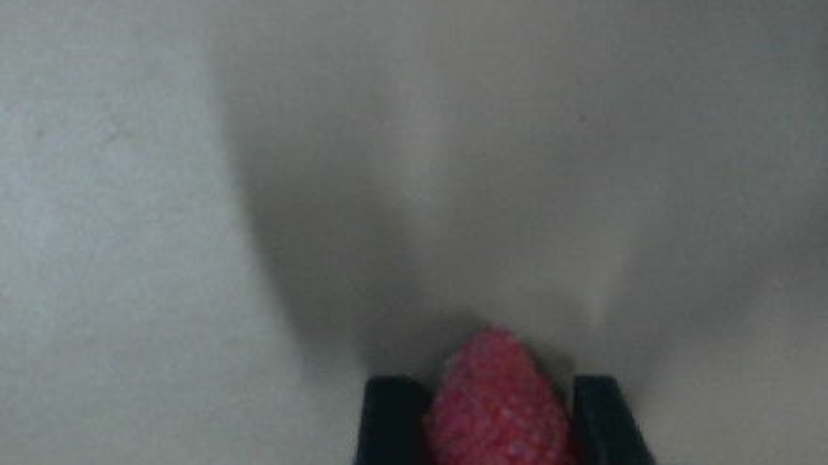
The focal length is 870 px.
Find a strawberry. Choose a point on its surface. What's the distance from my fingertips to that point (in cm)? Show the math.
Where the fingertips would meet: at (490, 432), depth ≈ 16.0 cm
Strawberry: at (499, 433), depth ≈ 13.5 cm
Ahead = object depth - fingertip depth = 13.5 - 16.0 = -2.5 cm
Right of the fingertips ≈ -0.1 cm
Down from the fingertips ≈ -0.9 cm
Straight-line distance = √(ahead² + right² + down²) = √((-2.5)² + (-0.1)² + (-0.9)²) = 2.7 cm
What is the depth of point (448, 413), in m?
0.140
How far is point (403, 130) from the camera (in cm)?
13.8
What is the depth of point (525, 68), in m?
0.137
